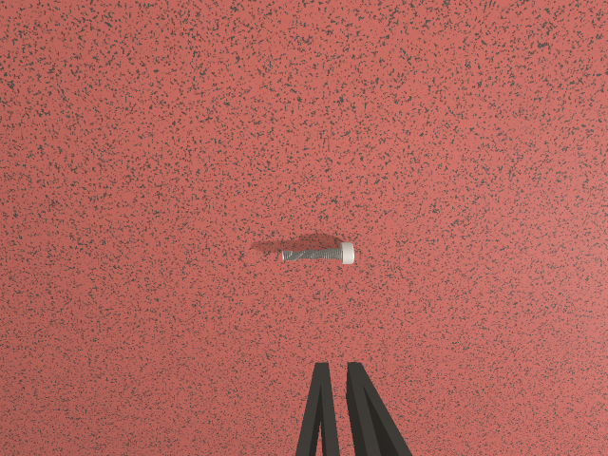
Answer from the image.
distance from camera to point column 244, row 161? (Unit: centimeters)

It's roughly 18.2 centimeters from the lens.

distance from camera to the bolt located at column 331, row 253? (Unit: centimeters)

It's roughly 19.3 centimeters from the lens.

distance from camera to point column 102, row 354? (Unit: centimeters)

It's roughly 22.8 centimeters from the lens.

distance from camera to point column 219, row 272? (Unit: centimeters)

It's roughly 20.6 centimeters from the lens.

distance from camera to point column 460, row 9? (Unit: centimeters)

It's roughly 15.9 centimeters from the lens.

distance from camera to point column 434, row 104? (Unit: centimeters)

It's roughly 17.4 centimeters from the lens.

